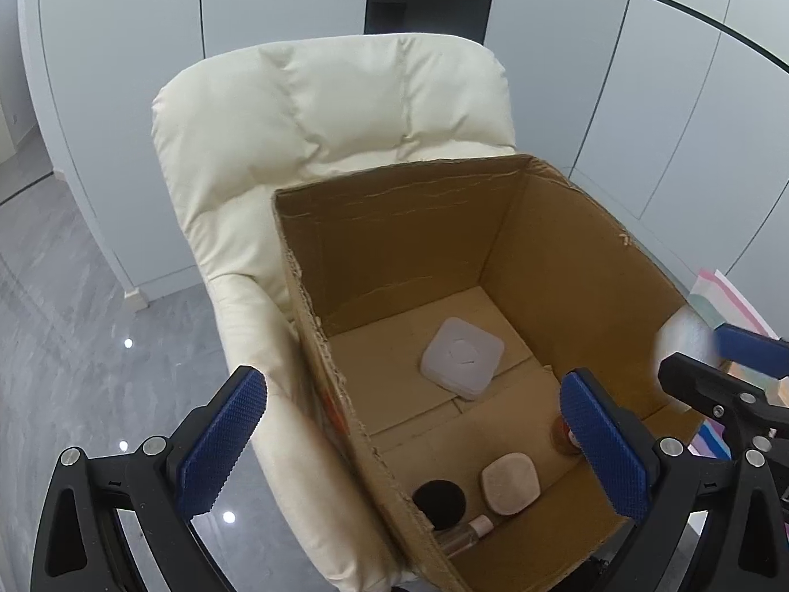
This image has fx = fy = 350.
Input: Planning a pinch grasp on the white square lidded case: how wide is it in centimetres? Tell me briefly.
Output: 8.4 cm
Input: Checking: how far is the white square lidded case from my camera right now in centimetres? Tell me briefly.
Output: About 38.9 cm.
